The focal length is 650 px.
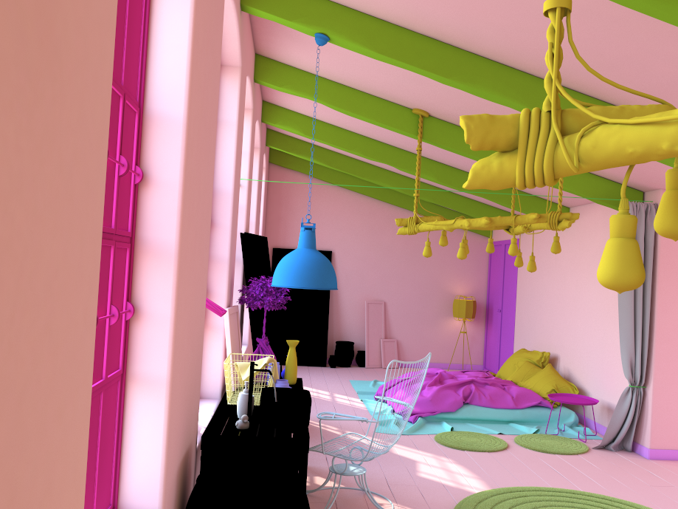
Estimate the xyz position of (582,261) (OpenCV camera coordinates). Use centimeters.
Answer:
(333, 9, 889)

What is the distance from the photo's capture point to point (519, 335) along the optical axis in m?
11.1

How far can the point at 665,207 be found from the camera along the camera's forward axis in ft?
5.19

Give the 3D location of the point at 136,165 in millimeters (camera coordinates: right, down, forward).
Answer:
(-888, -389, 2893)

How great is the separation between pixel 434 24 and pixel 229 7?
1527 millimetres

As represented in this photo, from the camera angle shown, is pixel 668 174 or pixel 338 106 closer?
pixel 668 174

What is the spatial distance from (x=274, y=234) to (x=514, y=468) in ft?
24.4

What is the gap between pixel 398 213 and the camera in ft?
42.4

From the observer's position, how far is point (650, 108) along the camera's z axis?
156 centimetres

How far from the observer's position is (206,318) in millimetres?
5515

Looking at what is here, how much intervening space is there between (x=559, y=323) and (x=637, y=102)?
502cm

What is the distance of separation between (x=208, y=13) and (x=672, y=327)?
19.7 feet

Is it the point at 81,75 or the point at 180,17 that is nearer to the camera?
the point at 81,75

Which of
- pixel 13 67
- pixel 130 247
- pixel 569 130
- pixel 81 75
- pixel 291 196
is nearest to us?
pixel 13 67

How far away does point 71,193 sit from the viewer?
1.46 meters

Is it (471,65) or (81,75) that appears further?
(471,65)

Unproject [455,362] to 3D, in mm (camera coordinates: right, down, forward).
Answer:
(2321, 2144, 12973)

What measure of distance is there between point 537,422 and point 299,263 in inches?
195

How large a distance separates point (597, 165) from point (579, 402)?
700 cm

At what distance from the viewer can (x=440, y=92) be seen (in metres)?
6.37

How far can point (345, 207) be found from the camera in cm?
1286

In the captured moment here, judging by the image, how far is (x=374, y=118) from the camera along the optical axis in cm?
717

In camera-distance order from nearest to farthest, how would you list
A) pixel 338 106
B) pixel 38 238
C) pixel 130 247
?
pixel 38 238
pixel 130 247
pixel 338 106
